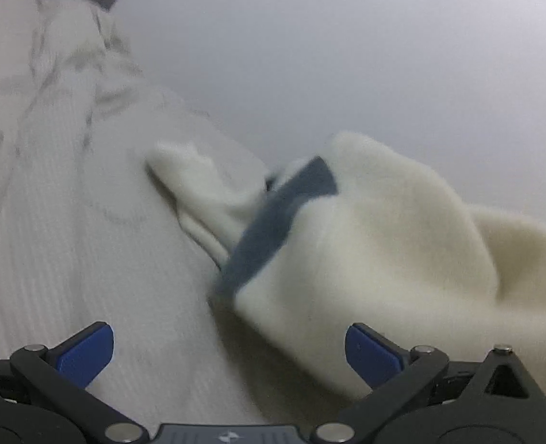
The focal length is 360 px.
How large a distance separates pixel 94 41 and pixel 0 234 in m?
0.57

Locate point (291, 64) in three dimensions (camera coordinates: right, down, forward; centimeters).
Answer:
(7.5, -55.6, 120.9)

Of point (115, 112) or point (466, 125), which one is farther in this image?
point (466, 125)

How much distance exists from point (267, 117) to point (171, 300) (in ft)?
3.54

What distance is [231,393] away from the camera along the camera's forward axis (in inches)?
10.55

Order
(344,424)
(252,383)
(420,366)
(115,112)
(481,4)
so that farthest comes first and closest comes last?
(481,4), (115,112), (252,383), (420,366), (344,424)

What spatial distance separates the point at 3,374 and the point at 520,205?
5.093ft

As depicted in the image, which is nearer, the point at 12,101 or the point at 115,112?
the point at 12,101

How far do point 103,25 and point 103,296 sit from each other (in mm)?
761

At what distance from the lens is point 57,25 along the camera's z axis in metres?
0.53

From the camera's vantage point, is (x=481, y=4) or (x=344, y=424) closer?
(x=344, y=424)

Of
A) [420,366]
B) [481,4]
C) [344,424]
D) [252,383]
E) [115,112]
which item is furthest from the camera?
[481,4]

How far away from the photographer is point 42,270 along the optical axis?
0.686 ft

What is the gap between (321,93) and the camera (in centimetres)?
122.6

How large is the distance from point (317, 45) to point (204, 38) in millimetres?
411

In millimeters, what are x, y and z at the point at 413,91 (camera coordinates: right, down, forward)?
(502, -460, 1171)

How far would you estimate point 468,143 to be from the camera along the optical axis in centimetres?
118.5

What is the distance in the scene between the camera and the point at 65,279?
219 mm

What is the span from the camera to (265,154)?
4.318ft

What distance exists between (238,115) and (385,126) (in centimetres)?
52.5

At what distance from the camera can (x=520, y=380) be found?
0.07 meters

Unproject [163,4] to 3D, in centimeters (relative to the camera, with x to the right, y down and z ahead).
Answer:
(-39.4, -85.2, 119.2)

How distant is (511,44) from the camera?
103.0 cm
